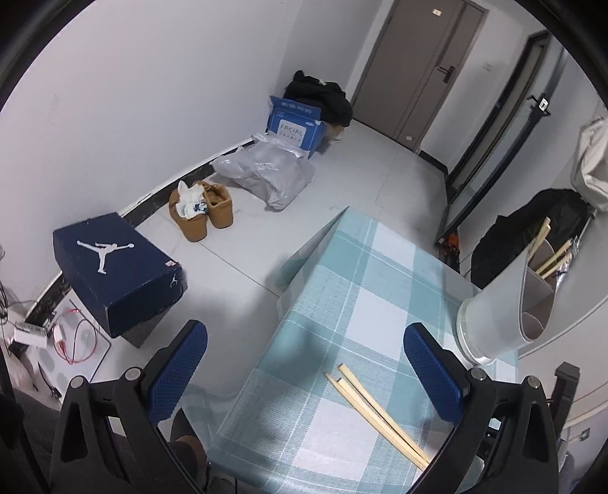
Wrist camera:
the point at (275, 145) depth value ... 1.04m
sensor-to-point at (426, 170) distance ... 1.90m
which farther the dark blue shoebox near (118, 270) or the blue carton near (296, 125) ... the blue carton
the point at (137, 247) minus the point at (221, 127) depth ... -0.33m
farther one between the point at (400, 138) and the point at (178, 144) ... the point at (400, 138)
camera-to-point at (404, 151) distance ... 2.02m
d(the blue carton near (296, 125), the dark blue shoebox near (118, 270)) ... 1.09m
